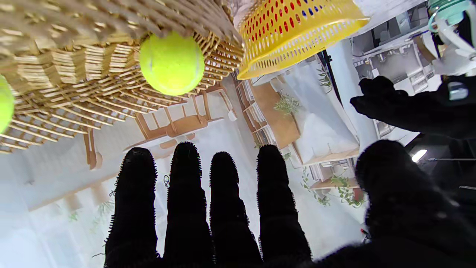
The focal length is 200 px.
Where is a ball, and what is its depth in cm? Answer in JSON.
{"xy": [171, 57], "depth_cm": 18.5}
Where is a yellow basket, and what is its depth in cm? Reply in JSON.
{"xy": [290, 28], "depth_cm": 21.4}
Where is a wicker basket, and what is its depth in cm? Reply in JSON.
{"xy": [86, 88], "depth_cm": 24.9}
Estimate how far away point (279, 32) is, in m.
0.222
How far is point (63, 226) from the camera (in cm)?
47.1
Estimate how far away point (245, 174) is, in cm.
86.1
